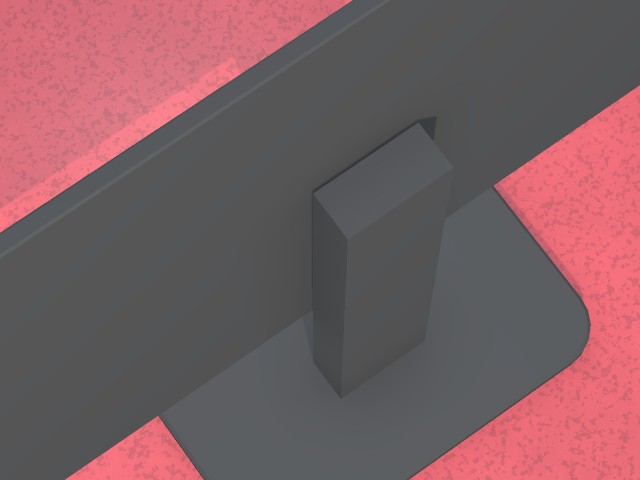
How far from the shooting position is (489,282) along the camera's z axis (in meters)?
1.259

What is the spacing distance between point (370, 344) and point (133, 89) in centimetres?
22.7

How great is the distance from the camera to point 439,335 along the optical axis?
4.101 ft

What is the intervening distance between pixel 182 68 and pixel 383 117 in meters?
0.359

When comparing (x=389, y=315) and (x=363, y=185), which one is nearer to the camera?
(x=363, y=185)

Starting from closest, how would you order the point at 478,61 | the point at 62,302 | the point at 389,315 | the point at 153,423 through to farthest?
the point at 62,302
the point at 478,61
the point at 389,315
the point at 153,423

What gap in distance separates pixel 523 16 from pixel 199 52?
371mm

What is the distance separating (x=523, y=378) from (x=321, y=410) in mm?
108

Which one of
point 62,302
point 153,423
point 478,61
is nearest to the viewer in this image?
point 62,302

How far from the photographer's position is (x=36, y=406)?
1.000 meters

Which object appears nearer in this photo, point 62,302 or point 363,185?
point 62,302

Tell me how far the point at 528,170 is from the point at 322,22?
0.456 meters

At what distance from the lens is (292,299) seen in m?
1.118

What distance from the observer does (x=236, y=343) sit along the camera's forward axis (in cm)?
112.1

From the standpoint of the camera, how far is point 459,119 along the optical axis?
104.0 cm

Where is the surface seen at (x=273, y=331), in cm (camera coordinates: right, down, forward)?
(-2.3, 4.5, 114.6)

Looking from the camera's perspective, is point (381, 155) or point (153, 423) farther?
point (153, 423)

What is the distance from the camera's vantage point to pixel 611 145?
1294 millimetres

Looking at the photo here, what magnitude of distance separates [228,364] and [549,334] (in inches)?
7.77

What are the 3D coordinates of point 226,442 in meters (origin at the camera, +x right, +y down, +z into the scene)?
(-0.049, 0.106, 1.232)

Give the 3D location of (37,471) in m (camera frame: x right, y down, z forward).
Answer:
(-0.131, 0.107, 1.088)

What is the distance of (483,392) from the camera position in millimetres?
1240

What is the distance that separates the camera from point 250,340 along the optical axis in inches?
44.59
